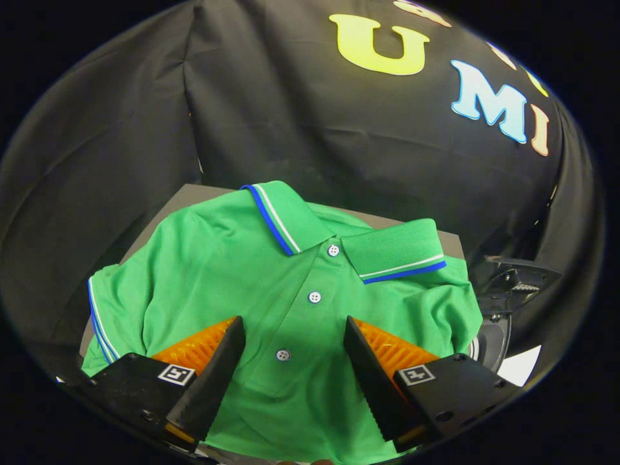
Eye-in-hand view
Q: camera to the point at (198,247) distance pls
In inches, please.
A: 7.2 in.
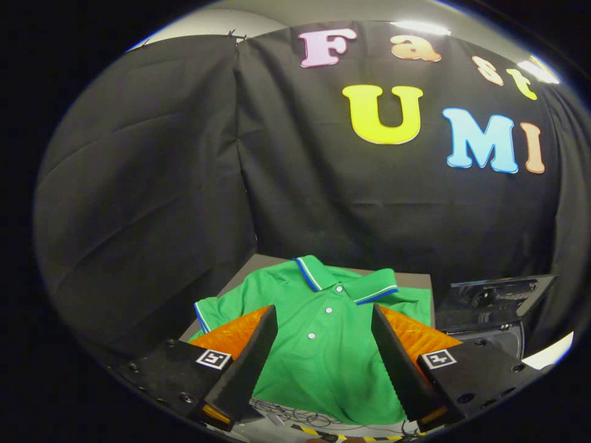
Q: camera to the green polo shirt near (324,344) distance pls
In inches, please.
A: 8.6 in.
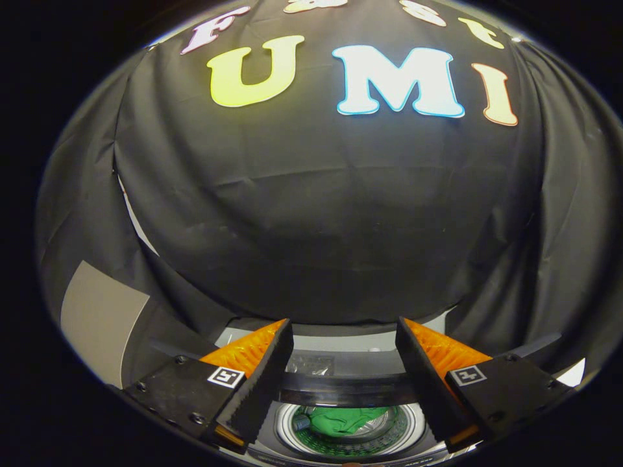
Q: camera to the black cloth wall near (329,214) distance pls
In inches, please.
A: 26.8 in.
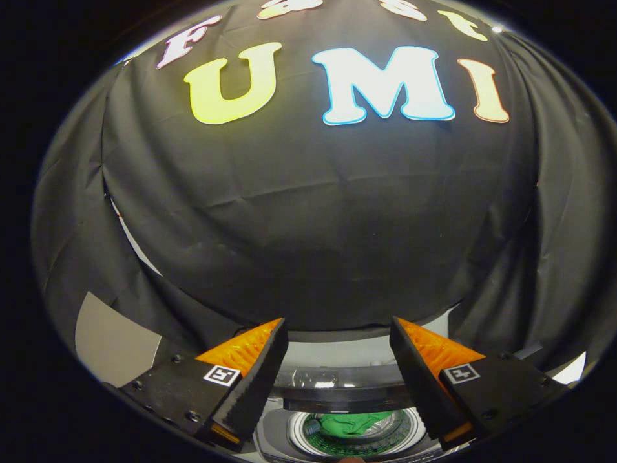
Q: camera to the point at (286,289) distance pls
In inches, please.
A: 33.5 in.
